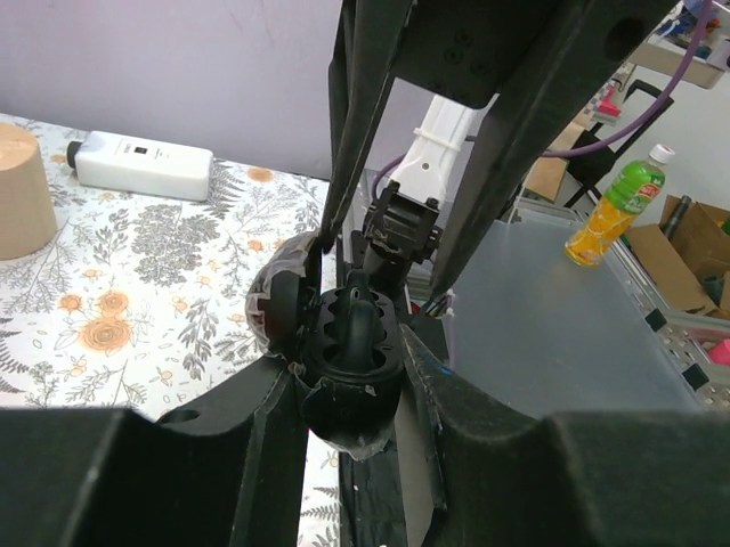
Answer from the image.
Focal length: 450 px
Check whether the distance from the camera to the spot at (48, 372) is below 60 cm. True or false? True.
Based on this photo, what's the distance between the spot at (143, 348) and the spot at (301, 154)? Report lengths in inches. 17.7 in.
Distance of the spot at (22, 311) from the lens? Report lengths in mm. 430 mm.
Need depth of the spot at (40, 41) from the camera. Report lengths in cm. 62.8 cm.
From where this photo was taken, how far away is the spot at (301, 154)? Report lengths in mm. 770 mm.
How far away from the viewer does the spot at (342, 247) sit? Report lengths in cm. 63.5 cm.
